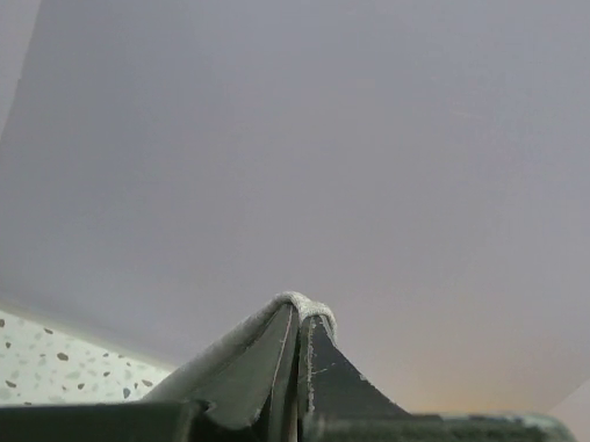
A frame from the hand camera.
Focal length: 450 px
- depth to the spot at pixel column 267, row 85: 64.5 cm
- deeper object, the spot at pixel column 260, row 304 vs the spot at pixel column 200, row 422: the spot at pixel column 260, row 304
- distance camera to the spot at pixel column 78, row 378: 76.9 cm
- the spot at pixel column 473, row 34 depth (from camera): 60.3 cm
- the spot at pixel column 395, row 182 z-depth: 71.2 cm
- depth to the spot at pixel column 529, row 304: 83.0 cm
